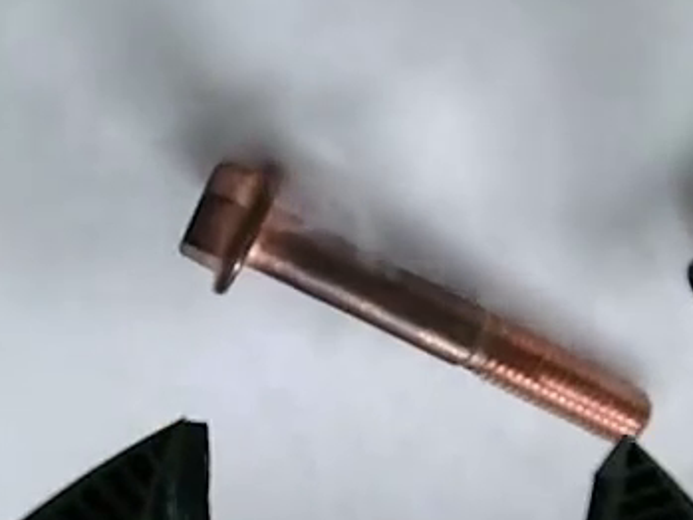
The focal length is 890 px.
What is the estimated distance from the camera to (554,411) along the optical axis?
14.5 centimetres

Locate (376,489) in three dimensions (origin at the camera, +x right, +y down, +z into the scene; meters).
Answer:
(0.006, 0.044, 0.172)

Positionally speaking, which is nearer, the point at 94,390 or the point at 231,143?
the point at 231,143

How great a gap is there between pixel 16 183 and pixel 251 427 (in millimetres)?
63

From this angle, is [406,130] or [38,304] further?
[38,304]

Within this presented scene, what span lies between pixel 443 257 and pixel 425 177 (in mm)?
14

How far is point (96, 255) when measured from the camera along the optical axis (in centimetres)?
15.6

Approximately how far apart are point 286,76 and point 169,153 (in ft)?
0.079

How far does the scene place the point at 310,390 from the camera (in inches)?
6.41

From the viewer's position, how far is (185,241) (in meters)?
0.139

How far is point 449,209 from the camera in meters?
0.139

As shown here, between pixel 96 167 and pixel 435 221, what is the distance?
56mm

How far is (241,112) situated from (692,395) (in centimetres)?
8.4

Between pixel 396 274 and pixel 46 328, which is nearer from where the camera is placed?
pixel 396 274

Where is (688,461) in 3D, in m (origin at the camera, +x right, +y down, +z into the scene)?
(0.056, 0.034, 0.154)

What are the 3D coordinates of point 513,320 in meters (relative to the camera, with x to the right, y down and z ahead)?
(0.026, 0.010, 0.146)

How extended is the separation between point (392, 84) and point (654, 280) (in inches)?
1.91

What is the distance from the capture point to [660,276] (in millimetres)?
138

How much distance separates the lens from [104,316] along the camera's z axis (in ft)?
0.536

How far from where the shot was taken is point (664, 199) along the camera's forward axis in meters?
0.131

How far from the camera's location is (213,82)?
135mm
